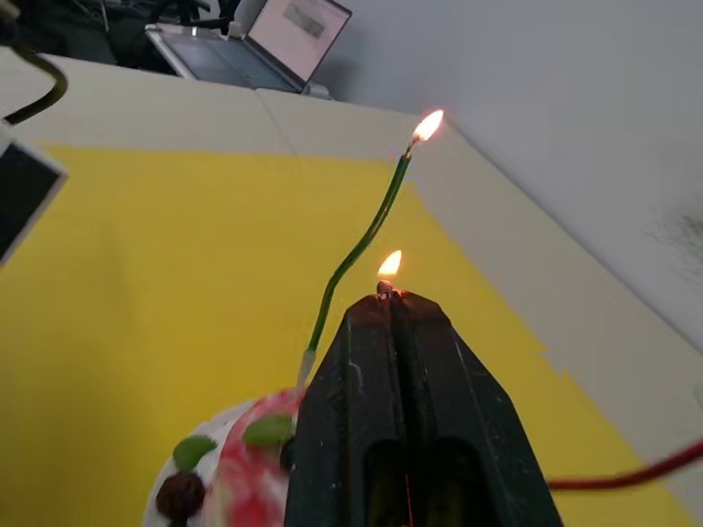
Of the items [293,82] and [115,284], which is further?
[293,82]

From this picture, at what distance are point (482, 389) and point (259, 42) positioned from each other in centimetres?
131.7

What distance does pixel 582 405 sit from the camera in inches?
14.47

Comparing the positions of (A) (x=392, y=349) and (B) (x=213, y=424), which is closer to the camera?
(A) (x=392, y=349)

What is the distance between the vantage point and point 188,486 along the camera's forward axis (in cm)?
18.1

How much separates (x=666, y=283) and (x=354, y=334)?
634 millimetres

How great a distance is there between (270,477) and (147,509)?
77 millimetres

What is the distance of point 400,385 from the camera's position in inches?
2.79

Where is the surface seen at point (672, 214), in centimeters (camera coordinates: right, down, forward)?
(41.5, -6.1, 54.7)

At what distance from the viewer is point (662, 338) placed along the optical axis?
519mm

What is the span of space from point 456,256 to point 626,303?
262 millimetres

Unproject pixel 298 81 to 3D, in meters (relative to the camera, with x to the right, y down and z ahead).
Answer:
(-0.139, -0.475, 1.131)

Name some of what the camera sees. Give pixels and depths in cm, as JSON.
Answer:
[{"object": "burning match", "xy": [386, 289], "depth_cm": 10.0}]

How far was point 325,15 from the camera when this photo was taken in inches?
42.16

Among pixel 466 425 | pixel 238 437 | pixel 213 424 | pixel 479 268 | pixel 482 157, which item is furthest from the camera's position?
pixel 482 157

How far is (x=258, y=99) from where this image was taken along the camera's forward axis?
614mm

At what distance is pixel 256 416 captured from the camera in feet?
0.552

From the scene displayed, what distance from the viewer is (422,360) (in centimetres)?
6.9
